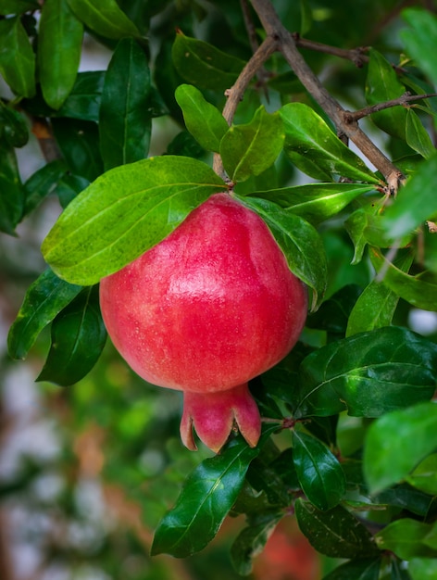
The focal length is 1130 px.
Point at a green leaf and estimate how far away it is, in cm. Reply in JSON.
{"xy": [125, 215], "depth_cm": 42.1}
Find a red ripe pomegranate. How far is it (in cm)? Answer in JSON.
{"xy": [207, 315], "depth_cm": 43.0}
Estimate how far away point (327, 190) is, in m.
0.453
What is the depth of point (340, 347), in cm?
46.6
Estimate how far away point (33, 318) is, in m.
0.487
